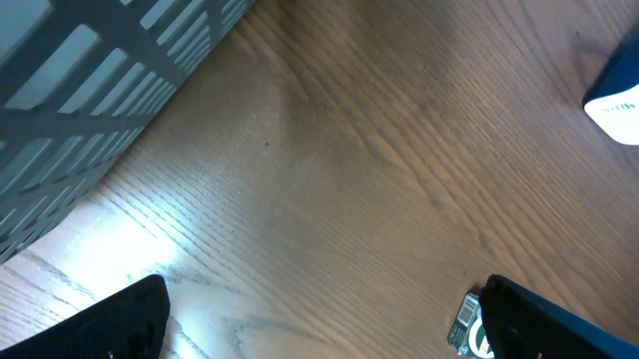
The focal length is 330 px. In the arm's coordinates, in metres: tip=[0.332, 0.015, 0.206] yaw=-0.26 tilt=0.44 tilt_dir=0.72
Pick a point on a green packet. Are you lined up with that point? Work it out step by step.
Green packet: at (466, 337)
Where the gripper would land: (262, 194)
Error right in the picture ≈ 0.221 m
Error up in the picture ≈ -0.163 m
Picture right, in the arm's axes = (cos(yaw), sin(yaw)) = (cos(-0.26), sin(-0.26)) = (0.966, -0.257)
Picture up, in the arm's axes = (-sin(yaw), cos(yaw)) = (0.257, 0.966)
Move = error right × picture right + error up × picture up = 0.221 × (0.966, -0.257) + (-0.163) × (0.257, 0.966) = (0.172, -0.214) m
Goal = tip + move = (0.332, 0.015) + (0.172, -0.214) = (0.504, -0.199) m
Distance to move = √(0.172² + (-0.214)²) = 0.275 m
Lined up (within 0.02 m)? 0.275 ≥ 0.02, so no
